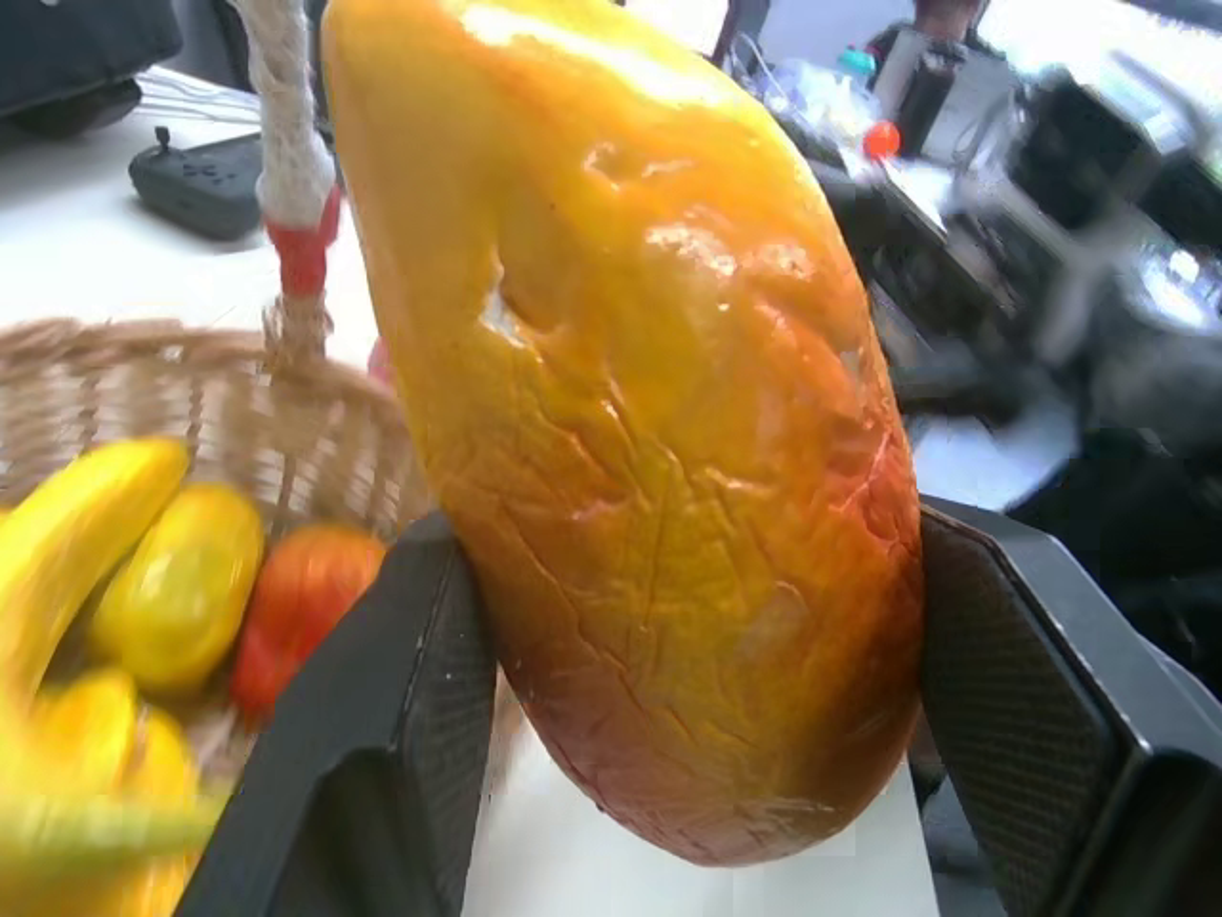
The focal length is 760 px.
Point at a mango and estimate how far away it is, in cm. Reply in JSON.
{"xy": [648, 423], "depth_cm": 6.5}
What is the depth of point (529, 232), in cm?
6.5
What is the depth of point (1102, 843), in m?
0.059
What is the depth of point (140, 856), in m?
0.153
